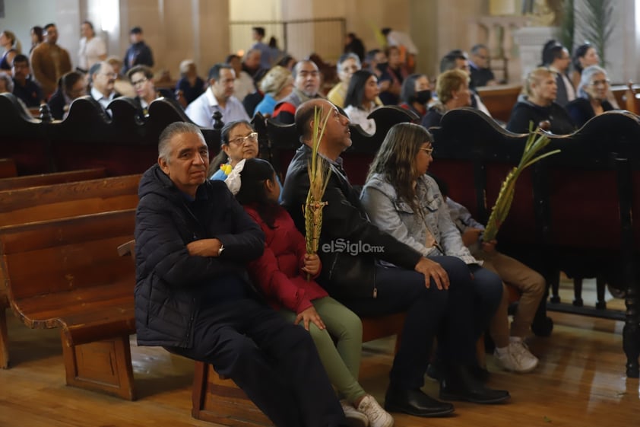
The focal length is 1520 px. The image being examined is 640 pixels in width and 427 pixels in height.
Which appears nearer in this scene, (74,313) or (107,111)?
(74,313)

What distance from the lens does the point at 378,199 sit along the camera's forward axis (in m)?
6.54

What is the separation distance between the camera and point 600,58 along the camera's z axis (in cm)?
1999

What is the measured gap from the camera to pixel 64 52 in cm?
2040

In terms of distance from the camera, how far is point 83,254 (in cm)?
697

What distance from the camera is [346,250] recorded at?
631 centimetres

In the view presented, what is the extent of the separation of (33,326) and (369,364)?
1.68m

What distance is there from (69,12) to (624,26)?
26.6 feet

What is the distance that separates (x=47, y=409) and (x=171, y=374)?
31.8 inches

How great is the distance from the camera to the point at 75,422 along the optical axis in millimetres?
6240

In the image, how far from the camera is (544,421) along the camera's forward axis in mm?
6010

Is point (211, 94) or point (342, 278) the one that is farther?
point (211, 94)

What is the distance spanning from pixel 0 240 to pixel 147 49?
14.9m

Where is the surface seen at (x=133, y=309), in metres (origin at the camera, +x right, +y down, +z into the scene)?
(-0.82, 0.42, 6.67)

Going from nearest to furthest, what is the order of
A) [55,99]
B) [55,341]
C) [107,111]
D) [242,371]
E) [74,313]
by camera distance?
1. [242,371]
2. [74,313]
3. [55,341]
4. [107,111]
5. [55,99]

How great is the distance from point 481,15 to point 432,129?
19409 millimetres

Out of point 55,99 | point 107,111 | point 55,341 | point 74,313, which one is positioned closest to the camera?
point 74,313

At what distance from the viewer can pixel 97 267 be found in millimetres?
7040

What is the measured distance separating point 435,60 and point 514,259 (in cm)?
2023

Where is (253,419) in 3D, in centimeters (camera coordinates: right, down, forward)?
(-26, 81, 600)

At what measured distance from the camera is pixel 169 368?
7292mm

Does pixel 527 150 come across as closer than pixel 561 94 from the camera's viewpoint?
Yes

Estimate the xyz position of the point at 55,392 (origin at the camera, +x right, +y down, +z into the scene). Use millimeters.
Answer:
(-1186, 802, 6837)
